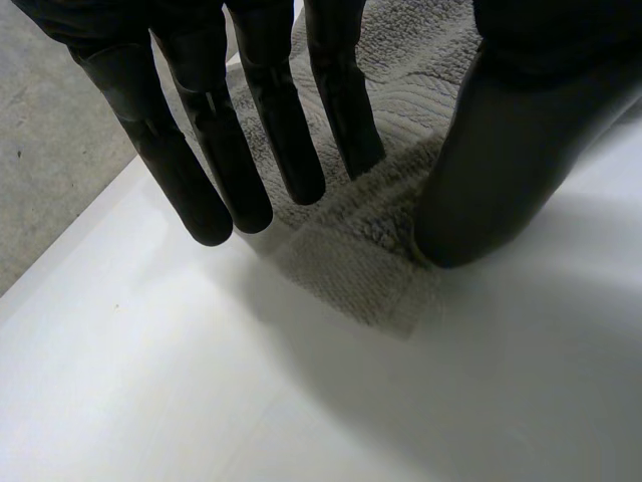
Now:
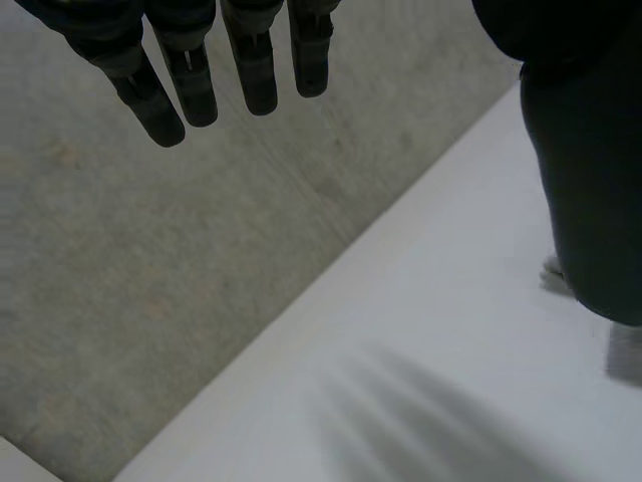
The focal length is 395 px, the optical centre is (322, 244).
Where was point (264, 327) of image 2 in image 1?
[86, 205]
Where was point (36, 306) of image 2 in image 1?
out of view
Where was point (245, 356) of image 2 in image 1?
[61, 239]
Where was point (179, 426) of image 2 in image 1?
out of view
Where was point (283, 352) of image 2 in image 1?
[99, 221]
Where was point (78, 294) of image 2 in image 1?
out of view
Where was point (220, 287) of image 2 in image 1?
[10, 157]
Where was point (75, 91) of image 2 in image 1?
out of view
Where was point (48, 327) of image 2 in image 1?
out of view
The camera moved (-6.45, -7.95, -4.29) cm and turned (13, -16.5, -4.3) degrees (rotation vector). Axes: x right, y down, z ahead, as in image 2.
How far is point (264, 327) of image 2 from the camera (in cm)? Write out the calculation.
Match in image 1: (86, 205)
Lens distortion: small
Corrected for the turn = (86, 205) rotated by (-13, 16.5, 4.3) degrees = (221, 283)
Parallax in y = 283 - 327 = -44 px
Pixels from centre = 283 - 244 = 39 px
Depth = (focal length * move down - pixels from centre * move ahead) / parallax = (395 * (-7.95) - 39 * (-4.29)) / (-44) = (-3140.25 - (-167.31)) / (-44) = -2972.94 / (-44) = 67.6 cm
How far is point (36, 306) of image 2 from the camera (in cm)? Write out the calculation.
Match in image 1: out of view, so can't triangulate
Estimated depth ≈ 56.2 cm
